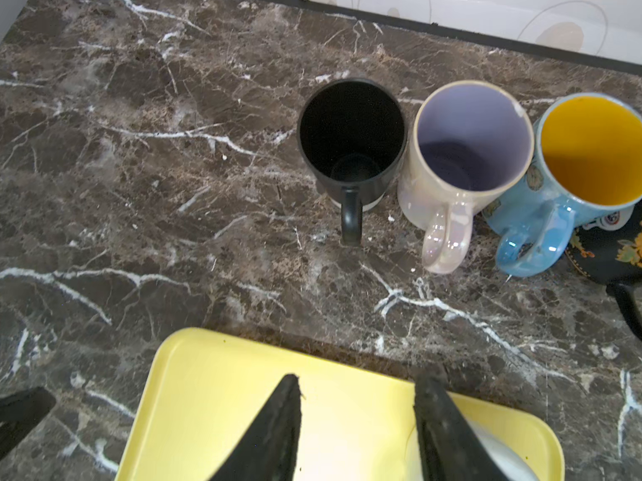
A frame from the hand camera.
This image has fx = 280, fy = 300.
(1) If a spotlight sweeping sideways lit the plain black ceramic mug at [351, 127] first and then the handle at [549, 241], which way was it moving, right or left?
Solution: right
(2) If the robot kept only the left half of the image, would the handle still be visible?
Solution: no
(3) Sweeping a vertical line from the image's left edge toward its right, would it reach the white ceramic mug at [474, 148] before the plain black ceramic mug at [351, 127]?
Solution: no
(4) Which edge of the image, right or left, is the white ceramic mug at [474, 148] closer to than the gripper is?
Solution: right
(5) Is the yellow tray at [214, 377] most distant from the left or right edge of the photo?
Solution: right
